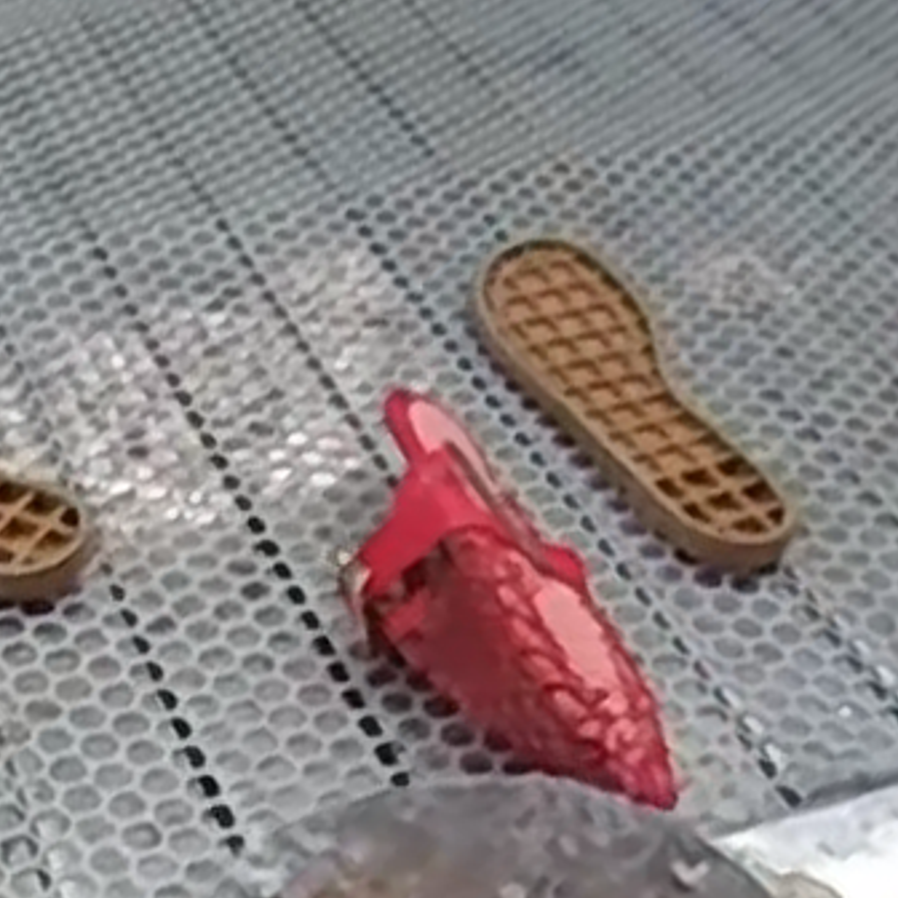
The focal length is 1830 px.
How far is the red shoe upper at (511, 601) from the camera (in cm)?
68.5
